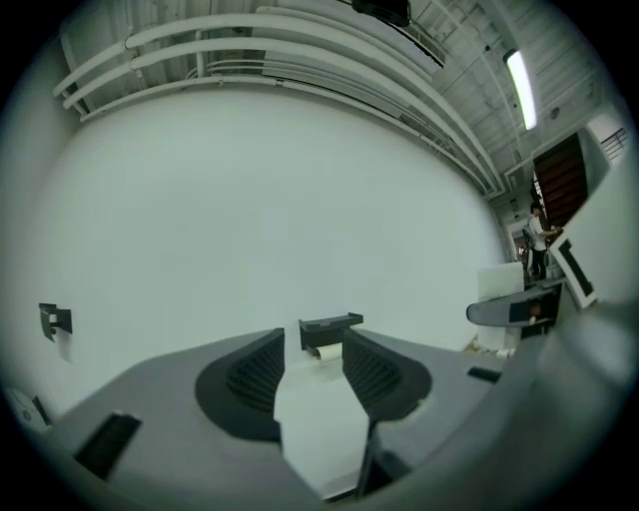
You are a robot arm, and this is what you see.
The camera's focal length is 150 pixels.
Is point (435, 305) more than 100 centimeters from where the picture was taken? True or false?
False.
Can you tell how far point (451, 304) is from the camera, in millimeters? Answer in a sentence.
The camera is separated from point (451, 304) by 704 millimeters.
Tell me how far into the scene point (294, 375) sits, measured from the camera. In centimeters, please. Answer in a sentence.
Measured from the camera, point (294, 375) is 38 centimeters away.
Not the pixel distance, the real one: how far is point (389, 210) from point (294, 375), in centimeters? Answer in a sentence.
Between point (389, 210) and point (294, 375), the distance is 78 centimeters.
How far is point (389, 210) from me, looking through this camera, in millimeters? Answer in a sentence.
In camera coordinates, point (389, 210) has a depth of 679 millimeters.
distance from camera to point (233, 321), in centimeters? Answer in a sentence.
The camera is separated from point (233, 321) by 37 centimeters.
